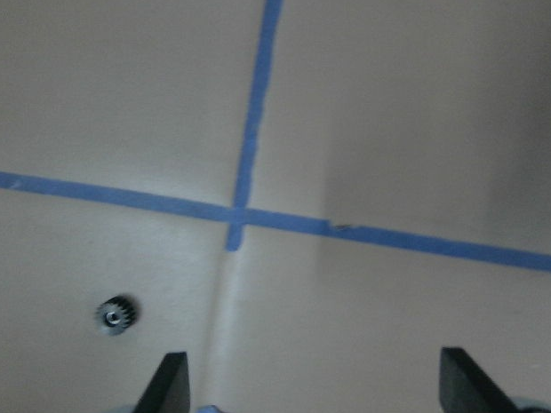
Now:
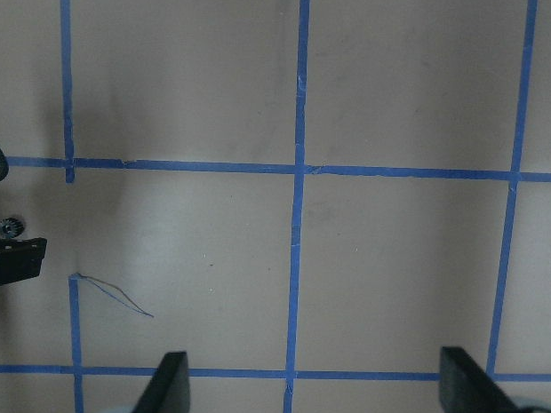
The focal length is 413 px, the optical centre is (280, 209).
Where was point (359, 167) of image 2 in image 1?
out of view
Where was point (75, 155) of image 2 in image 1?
[251, 204]
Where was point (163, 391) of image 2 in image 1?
on the gripper
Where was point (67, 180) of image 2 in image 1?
[230, 245]
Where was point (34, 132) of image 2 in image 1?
[185, 156]
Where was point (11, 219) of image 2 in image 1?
[118, 302]
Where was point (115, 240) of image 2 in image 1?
[293, 359]
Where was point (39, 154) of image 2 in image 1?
[191, 194]
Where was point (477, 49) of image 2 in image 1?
out of view
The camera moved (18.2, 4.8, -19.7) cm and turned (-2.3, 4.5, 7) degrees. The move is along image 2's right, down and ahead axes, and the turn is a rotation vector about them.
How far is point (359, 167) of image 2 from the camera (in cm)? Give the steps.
In image 1: out of view, so can't triangulate
Depth by eye ≈ 45.3 cm
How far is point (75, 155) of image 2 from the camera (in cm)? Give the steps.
In image 1: (251, 204)
Lens distortion: small
Corrected for the turn = (251, 204) rotated by (2.3, -4.5, -7) degrees = (217, 193)
Shift in x = 217 − 75 = 142 px
Pixels from centre = 217 − 280 = -63 px
Depth = (focal length × move right − pixels from centre × move ahead) ÷ shift = (413 × 18.2 − (-63) × (-19.7)) ÷ 142 = (7516.6 − 1241.1) ÷ 142 = 6275.5 ÷ 142 = 44.2 cm
